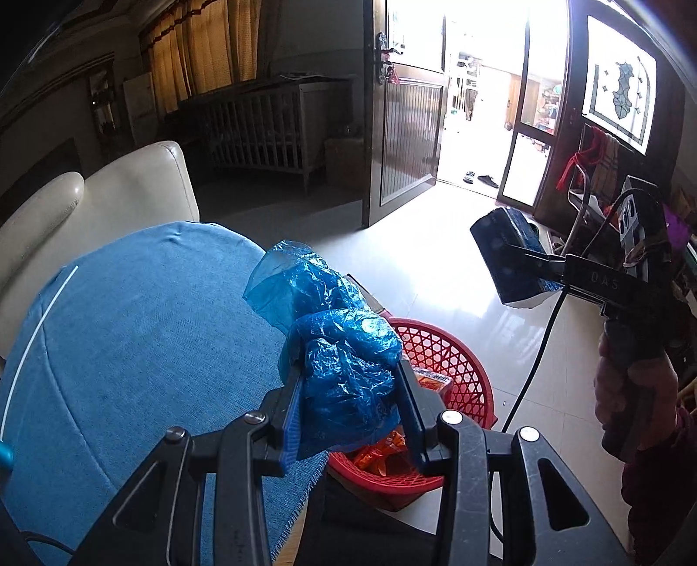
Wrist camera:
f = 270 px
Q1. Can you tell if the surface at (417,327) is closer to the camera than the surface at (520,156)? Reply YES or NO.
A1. YES

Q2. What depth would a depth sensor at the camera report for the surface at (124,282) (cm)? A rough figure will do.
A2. 38

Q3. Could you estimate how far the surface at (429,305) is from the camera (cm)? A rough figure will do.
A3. 113

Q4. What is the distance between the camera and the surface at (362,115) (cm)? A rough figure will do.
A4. 179

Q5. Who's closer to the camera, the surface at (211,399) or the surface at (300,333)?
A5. surface at (300,333)

